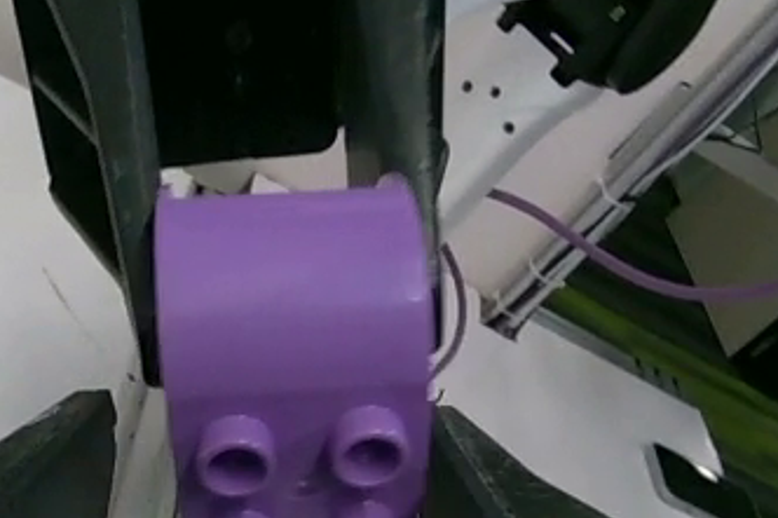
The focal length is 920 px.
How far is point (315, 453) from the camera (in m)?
0.115
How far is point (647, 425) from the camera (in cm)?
100.5
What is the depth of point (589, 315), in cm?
308.2
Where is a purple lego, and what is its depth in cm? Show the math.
Position in the image: (298, 317)
Opposite edges: (168, 393), (428, 382)
Apparent span = √((428 - 168)² + (393 - 382)²) = 260 px
True span ≈ 3.1 cm
Depth = focal length × true span / apparent span = 920 × 3.1 / 260 = 11.0 cm
